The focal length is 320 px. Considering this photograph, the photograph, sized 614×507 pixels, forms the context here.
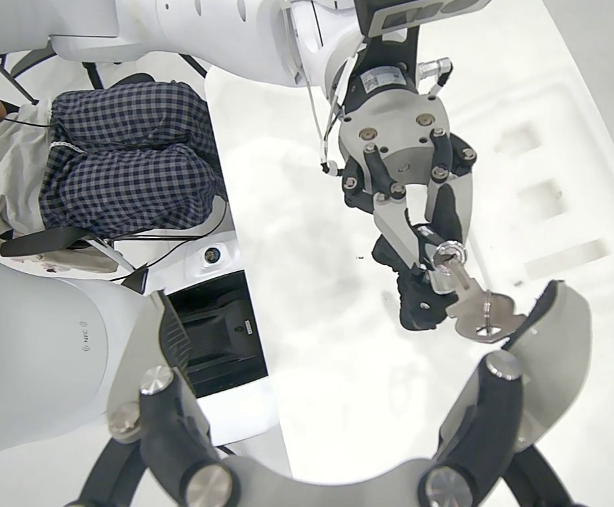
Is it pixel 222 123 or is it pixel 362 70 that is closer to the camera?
pixel 362 70

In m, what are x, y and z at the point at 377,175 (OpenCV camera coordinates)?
(0.042, -0.049, 0.196)

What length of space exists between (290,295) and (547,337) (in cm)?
48.9

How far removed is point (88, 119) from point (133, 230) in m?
0.29

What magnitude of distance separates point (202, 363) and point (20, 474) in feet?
5.75

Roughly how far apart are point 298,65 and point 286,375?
445 mm

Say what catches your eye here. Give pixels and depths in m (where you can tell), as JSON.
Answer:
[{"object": "key", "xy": [482, 315]}, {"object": "lock", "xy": [444, 258], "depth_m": 0.161}]

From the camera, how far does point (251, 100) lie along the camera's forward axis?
0.63 metres

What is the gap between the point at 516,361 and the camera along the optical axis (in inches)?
2.66

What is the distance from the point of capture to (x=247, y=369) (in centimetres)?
85.7

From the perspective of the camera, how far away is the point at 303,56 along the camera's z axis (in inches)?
11.01

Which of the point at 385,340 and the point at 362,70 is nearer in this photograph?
the point at 362,70

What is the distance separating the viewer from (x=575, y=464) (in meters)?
0.35

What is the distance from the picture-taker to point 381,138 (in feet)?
0.69

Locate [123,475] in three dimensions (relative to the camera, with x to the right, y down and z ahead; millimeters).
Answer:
(-44, 52, 73)

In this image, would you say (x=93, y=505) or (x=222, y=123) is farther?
(x=222, y=123)

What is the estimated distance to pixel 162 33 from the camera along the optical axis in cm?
32.1

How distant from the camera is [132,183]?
0.80m
